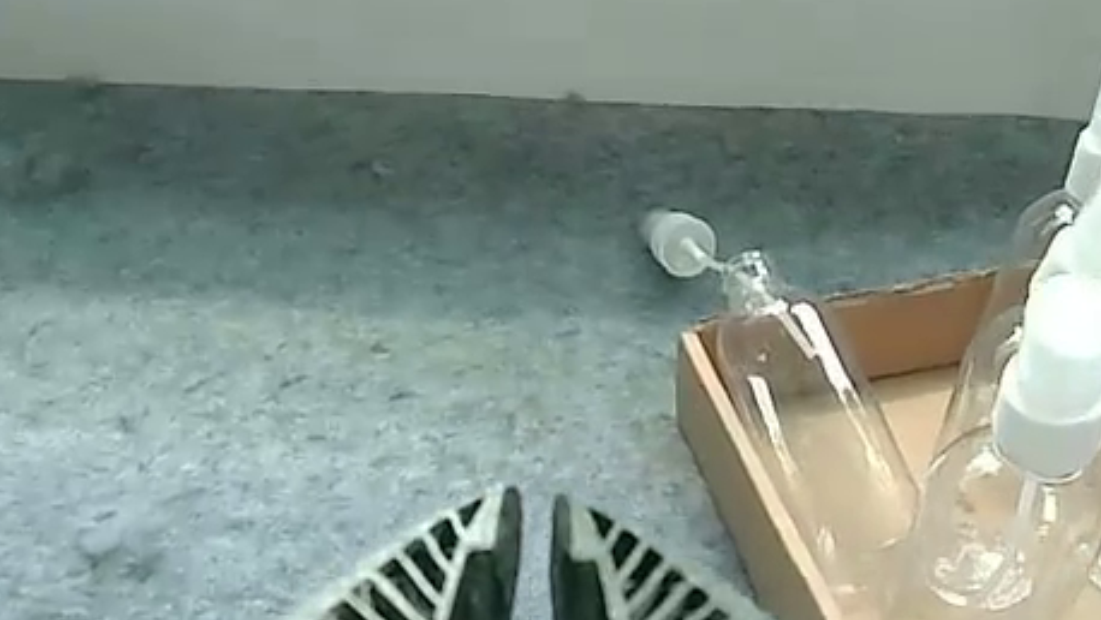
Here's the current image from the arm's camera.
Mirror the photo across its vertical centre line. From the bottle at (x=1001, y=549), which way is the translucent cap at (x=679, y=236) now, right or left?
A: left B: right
B: right
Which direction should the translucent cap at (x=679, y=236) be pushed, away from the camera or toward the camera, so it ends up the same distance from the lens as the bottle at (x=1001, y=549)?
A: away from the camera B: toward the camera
B: toward the camera
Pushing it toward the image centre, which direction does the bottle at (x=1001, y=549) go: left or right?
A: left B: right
A: left
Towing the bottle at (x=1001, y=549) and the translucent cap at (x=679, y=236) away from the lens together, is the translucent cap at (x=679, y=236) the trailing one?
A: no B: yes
A: no
